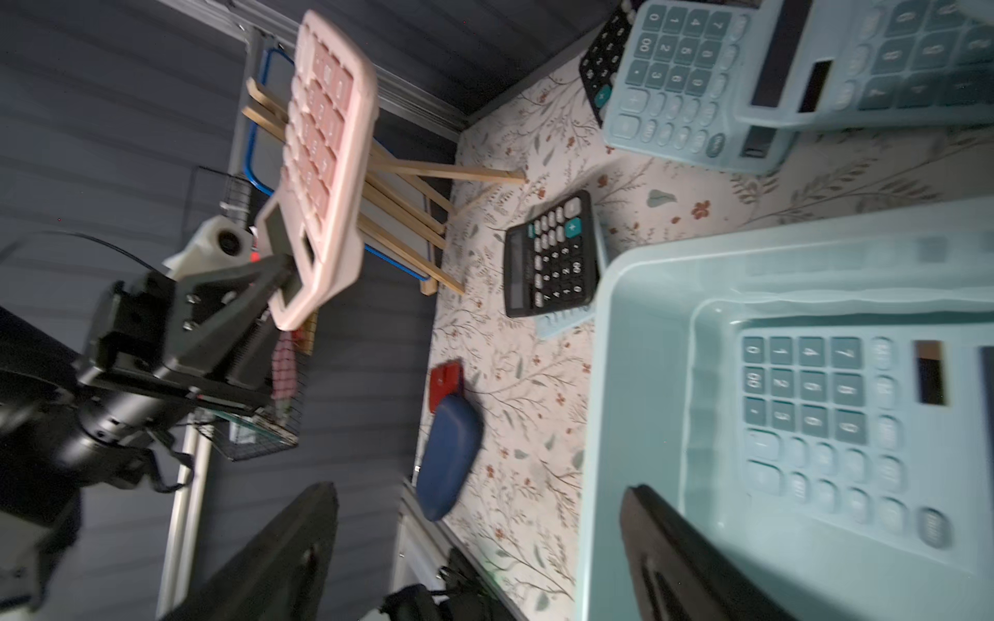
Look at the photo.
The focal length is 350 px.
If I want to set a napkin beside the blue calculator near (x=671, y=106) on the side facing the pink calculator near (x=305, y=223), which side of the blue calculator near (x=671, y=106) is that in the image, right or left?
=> Left
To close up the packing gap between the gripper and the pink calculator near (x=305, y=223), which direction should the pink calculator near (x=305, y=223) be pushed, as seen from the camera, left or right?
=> Right
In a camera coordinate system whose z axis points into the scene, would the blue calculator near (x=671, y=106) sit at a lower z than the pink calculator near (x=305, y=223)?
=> No
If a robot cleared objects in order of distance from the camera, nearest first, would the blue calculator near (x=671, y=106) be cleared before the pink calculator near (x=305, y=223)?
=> No
